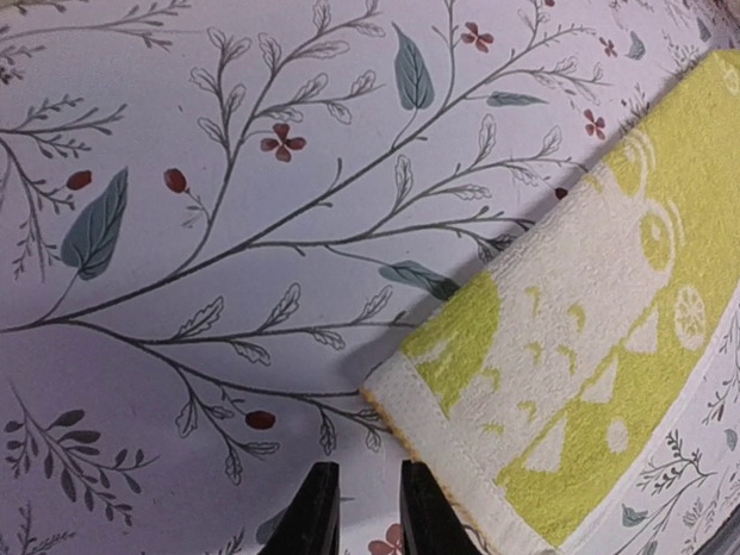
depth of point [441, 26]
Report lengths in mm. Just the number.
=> 129
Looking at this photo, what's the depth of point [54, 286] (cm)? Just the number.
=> 9.2
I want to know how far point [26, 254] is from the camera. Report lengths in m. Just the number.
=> 0.090
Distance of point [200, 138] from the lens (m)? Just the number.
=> 0.106
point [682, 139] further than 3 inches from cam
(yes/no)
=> Yes
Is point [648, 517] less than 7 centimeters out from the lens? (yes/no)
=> No
